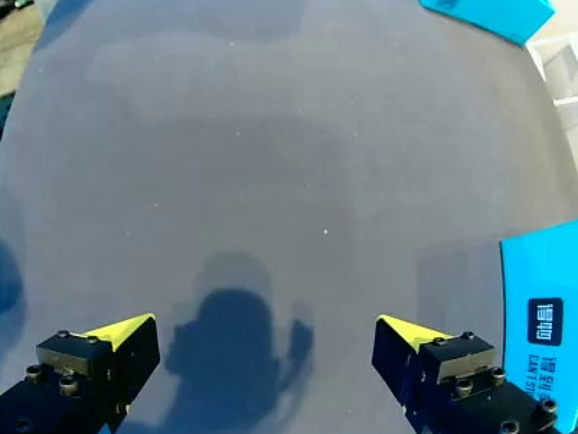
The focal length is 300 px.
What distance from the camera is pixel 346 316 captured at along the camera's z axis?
0.920ft

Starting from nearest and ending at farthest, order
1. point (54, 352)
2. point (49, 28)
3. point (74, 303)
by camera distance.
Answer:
point (54, 352) < point (74, 303) < point (49, 28)

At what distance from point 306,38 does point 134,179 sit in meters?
0.271

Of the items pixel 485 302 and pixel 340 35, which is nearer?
pixel 485 302

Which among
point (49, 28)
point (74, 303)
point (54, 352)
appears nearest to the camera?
point (54, 352)

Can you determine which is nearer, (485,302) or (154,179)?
(154,179)

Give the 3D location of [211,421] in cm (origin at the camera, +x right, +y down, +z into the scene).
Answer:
(-7.1, 19.9, 23.8)

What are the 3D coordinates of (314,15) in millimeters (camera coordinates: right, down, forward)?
(41, -280, 355)

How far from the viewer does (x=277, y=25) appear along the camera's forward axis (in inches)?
13.40

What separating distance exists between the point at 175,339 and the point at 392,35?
47.5cm

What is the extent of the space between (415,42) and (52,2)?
0.614 metres

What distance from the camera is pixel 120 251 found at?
0.257 metres

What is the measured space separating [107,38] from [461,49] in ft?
1.797

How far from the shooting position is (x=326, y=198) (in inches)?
11.84

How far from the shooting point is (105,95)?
0.936ft

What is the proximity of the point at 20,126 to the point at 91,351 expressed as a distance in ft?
1.229

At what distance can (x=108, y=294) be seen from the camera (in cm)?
24.7

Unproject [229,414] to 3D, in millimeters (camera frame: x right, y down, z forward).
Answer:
(-53, 190, 243)

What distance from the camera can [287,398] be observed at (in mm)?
255

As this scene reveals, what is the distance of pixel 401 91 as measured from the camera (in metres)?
0.347

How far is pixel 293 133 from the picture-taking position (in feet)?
1.016

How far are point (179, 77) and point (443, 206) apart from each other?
33.9 cm

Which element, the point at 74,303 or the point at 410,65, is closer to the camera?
the point at 74,303
